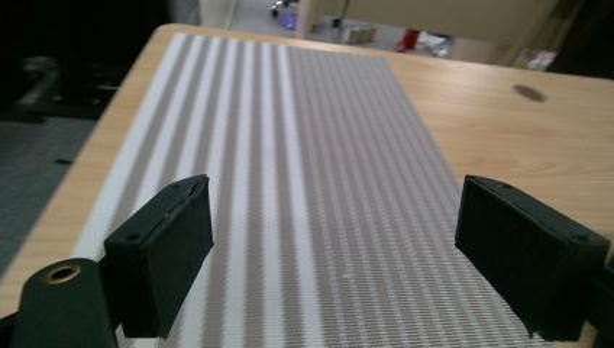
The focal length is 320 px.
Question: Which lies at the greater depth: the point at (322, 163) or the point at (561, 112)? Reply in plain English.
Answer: The point at (561, 112) is further.

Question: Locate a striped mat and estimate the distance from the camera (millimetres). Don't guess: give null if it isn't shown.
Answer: (304, 180), 267 mm

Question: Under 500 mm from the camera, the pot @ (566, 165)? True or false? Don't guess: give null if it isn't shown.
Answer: null

